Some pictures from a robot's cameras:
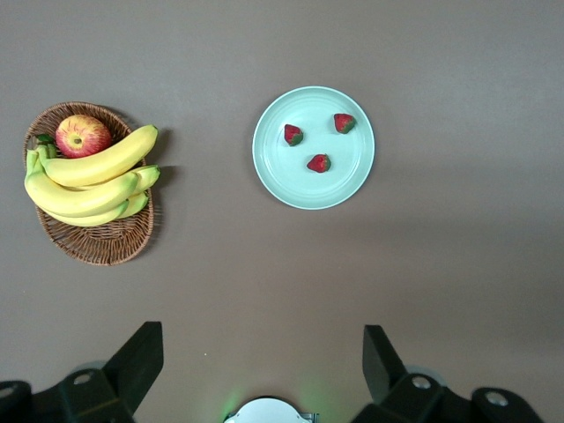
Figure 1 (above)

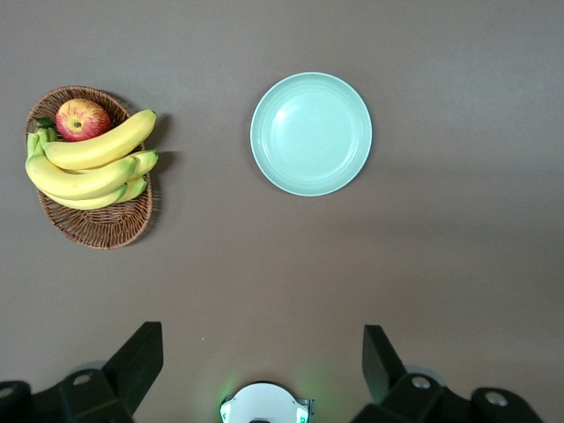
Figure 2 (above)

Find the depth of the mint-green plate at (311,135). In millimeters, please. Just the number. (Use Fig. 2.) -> 579
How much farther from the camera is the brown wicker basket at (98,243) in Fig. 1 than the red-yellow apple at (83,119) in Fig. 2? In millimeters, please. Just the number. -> 100
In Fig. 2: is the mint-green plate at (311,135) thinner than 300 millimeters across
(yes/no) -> yes
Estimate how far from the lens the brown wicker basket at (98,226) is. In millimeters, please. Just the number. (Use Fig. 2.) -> 630
